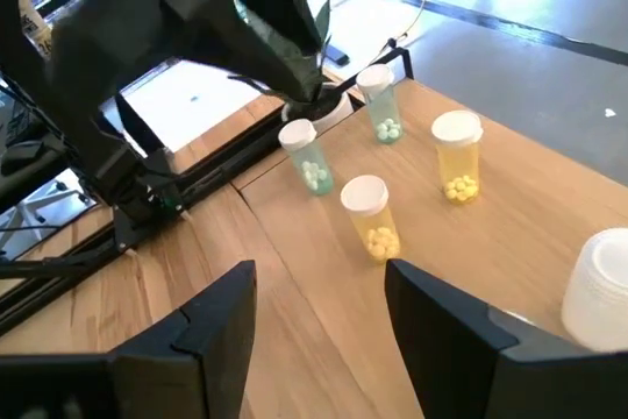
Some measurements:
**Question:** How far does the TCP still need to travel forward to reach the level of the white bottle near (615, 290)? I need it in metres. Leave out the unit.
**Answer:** 0.028

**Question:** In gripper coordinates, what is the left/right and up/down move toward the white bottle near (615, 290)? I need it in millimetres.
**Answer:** right: 114, then down: 24

